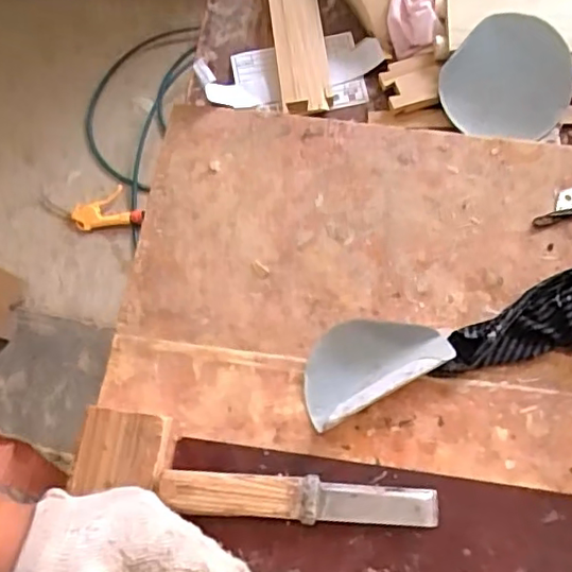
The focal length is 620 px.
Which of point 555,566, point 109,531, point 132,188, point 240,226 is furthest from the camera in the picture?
point 132,188

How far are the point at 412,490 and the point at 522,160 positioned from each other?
0.941ft

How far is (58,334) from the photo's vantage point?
1.332 meters

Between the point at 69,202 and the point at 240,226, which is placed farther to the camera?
the point at 69,202

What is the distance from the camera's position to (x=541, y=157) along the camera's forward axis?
1.698 ft

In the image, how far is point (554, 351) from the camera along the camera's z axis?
18.59 inches

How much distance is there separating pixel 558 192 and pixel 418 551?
11.92 inches

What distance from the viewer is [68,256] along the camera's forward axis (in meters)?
1.366

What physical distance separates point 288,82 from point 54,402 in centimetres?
96.2

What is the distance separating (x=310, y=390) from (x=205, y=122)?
256mm

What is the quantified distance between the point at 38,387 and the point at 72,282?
219mm

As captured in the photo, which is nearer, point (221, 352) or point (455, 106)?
point (221, 352)

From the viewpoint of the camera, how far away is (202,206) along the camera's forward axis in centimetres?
54.1

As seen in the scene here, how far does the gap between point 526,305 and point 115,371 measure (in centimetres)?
32.7

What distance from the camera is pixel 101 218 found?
4.487 feet

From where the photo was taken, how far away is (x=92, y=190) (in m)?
1.411

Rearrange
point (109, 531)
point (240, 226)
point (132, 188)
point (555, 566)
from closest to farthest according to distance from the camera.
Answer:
point (109, 531)
point (555, 566)
point (240, 226)
point (132, 188)

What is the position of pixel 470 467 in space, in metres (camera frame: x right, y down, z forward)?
(0.137, 0.133, 0.461)

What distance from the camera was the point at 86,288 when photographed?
133.3cm

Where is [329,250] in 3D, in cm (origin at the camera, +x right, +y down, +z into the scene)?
(3.7, -3.0, 51.5)

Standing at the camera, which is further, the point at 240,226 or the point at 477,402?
the point at 240,226

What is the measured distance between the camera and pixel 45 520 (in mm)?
344

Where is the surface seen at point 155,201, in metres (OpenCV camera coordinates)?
(-0.113, -0.075, 0.544)
